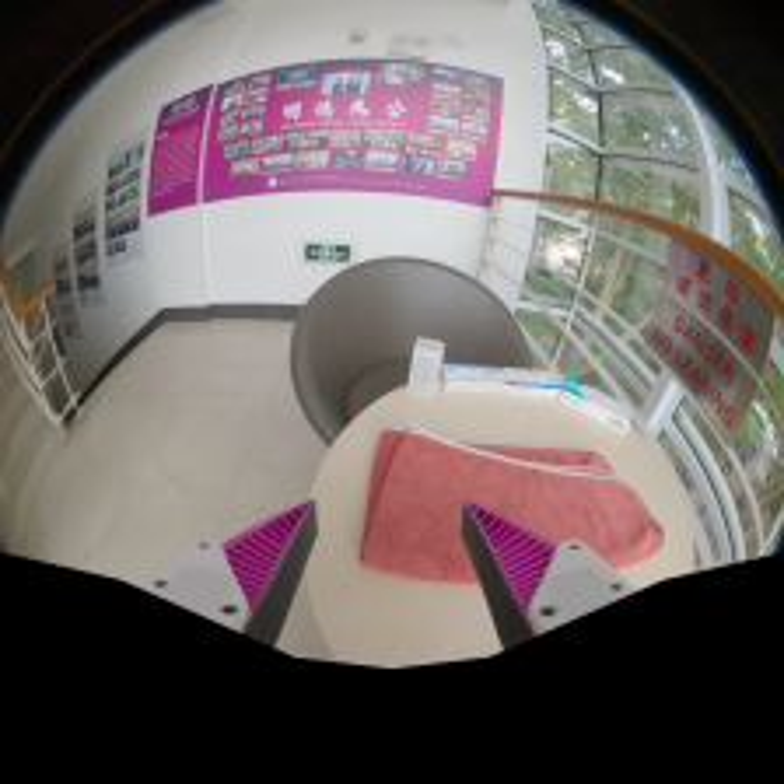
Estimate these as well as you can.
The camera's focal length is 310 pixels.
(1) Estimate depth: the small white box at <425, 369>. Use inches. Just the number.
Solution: 17.8
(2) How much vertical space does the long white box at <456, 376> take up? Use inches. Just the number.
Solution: 0.8
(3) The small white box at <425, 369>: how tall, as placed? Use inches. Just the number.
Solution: 2.9
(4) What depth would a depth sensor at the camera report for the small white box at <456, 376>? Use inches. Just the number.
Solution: 19.5
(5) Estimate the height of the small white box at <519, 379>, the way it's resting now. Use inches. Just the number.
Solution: 0.8
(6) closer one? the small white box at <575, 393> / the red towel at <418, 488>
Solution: red towel
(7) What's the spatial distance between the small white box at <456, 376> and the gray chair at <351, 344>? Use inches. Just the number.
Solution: 22.8
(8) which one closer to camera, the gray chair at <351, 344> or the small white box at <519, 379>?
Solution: small white box
